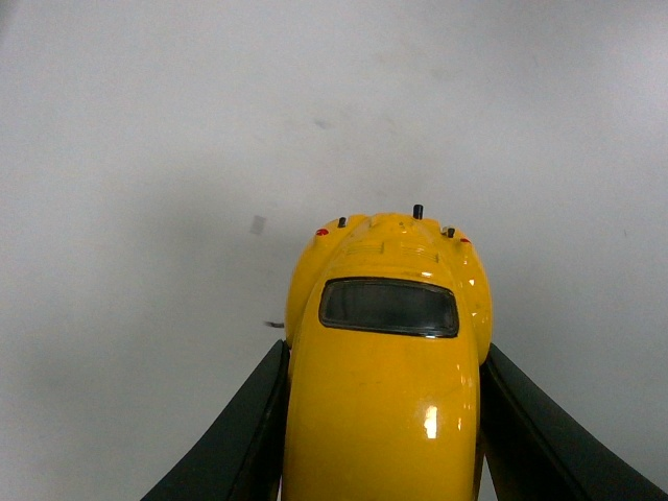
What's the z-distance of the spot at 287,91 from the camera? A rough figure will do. Around 21 centimetres.
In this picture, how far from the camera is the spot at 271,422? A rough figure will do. Somewhere near 7 centimetres.
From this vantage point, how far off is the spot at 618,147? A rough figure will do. Looks like 18 centimetres.
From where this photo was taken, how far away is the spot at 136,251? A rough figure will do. 21 centimetres or so.
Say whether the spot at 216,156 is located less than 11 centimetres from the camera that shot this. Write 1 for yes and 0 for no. 0
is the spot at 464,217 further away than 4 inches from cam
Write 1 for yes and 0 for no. 1
